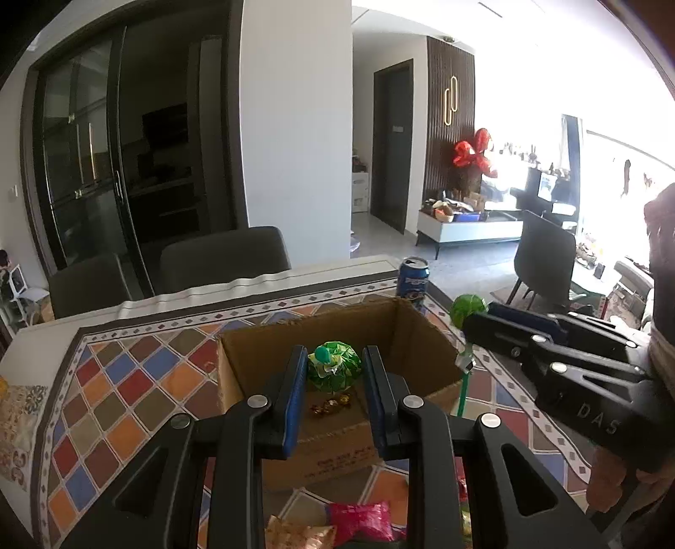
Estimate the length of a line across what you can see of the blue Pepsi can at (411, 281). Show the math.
Physical size ≈ 6.1 cm
Endpoints: (397, 279), (427, 285)
Size in the image = √((427 - 397)² + (285 - 279)²) = 31 px
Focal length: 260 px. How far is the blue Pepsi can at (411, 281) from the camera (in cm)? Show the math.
Depth = focal length × physical size / size in the image = 260 × 6.1 / 31 = 51.2 cm
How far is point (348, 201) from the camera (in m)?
1.44
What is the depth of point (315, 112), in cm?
110.6
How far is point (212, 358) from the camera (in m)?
0.42
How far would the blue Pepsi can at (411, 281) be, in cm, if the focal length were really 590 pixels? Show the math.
Depth = focal length × physical size / size in the image = 590 × 6.1 / 31 = 116.1 cm
